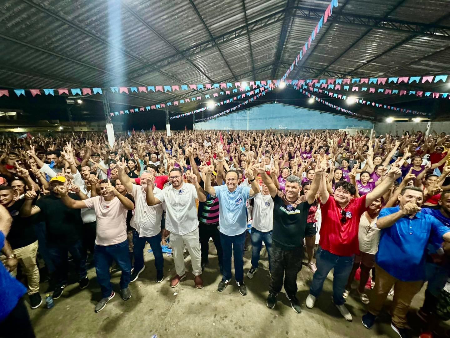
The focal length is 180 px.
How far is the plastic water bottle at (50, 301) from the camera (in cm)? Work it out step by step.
Edges: (48, 293), (50, 308)
Actual size ≈ 22.2 cm
Size in pixels = √((50 − 48)² + (308 − 293)²) = 15 px
Depth = focal length × actual size / size in pixels = 180 × 22.2 / 15 = 266.4 cm
